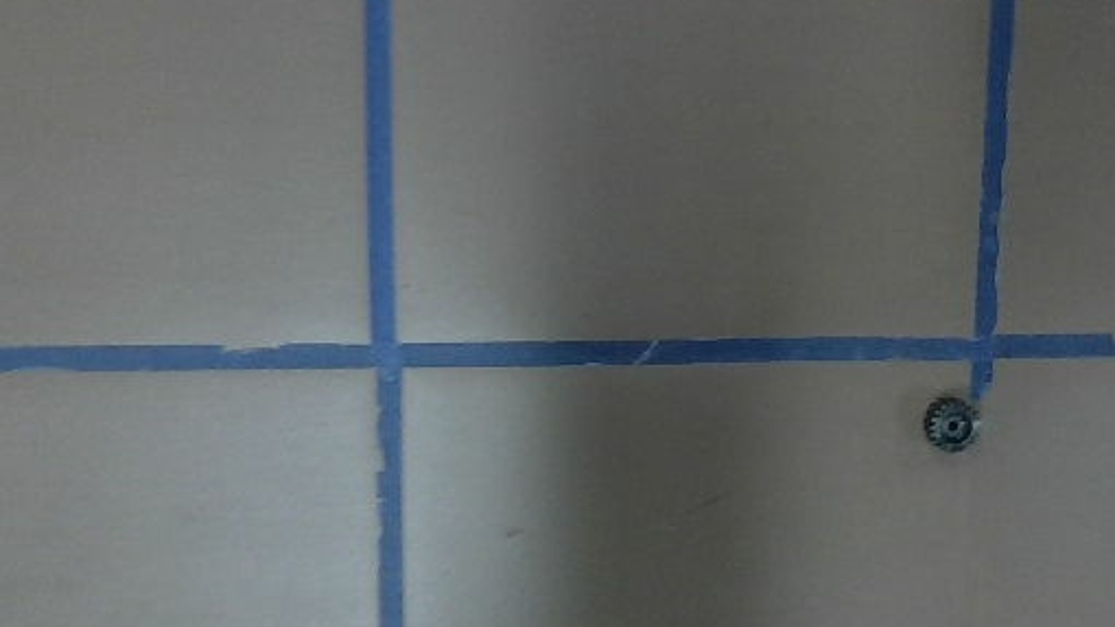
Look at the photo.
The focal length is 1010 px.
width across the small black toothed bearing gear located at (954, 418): 2.3cm
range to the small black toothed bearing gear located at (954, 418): 41.8cm
